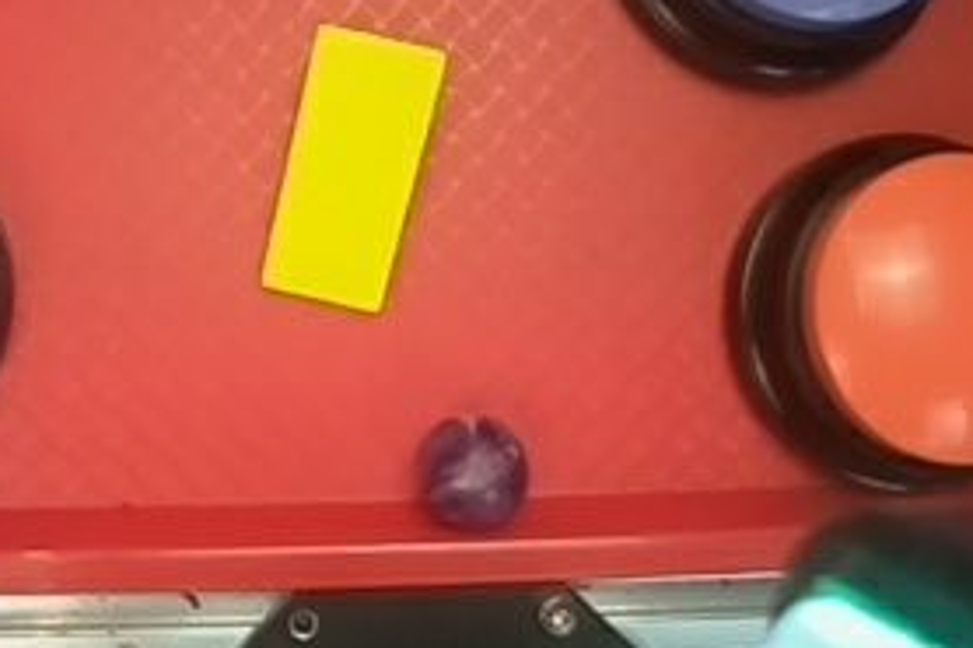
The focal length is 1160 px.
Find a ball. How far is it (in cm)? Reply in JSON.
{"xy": [474, 467], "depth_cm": 25.9}
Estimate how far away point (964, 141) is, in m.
0.29
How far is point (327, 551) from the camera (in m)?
0.27
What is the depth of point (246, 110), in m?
0.29
